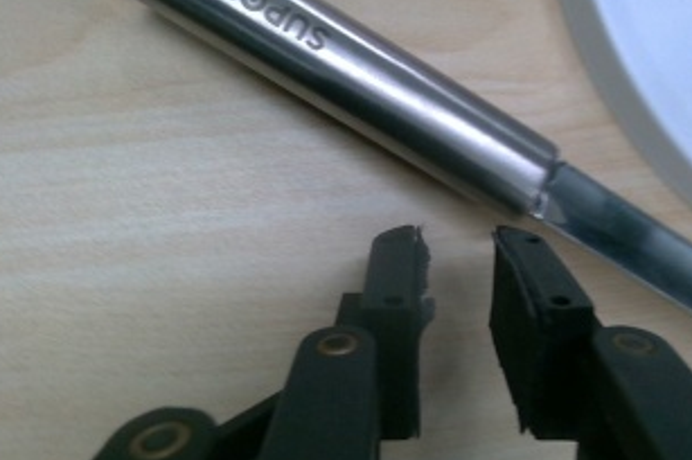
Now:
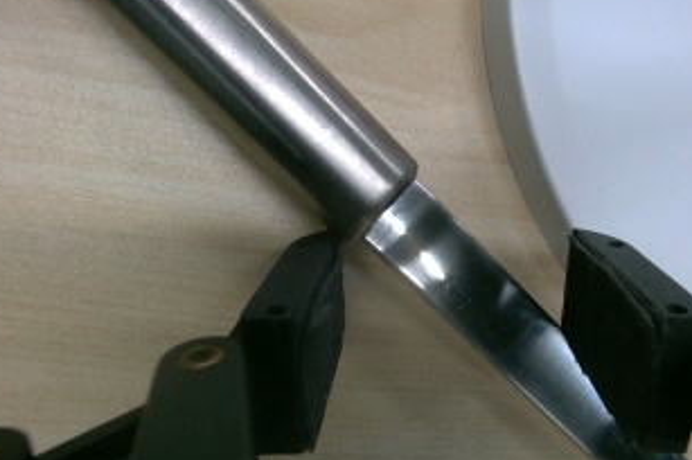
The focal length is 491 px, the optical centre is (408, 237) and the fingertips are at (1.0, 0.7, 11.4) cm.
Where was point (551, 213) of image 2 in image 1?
[669, 157]
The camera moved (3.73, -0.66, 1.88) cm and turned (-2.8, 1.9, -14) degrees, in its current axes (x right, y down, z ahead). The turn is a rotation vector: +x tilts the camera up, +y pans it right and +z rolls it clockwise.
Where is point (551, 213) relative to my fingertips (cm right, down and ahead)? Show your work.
In image 1: (669, 157)
Lens distortion: small
With the camera's turn undone = (669, 157) rotated by (2.8, -1.9, 14) degrees = (664, 197)
Parallax in x = 664 - 551 = 113 px
Pixels from centre = 664 - 408 = 256 px
Depth = (focal length * move right - pixels from centre * move ahead) / parallax = (491 * 3.73 - 256 * 1.88) / 113 = (1831.43 - 481.28) / 113 = 1350.15 / 113 = 11.9 cm
Right of the camera = (x - centre x) * depth / focal length = (551 - 408) * 11.9 / 491 = 3.5 cm
Down from the camera = (y - centre y) * depth / focal length = (213 - 237) * 11.9 / 491 = -0.6 cm
Offset = (right, down, depth) - fingertips = (3.5, -0.6, 11.9) - (1.0, 0.7, 11.4) = (2.5, -1.3, 0.5) cm
Between the fingers? maybe
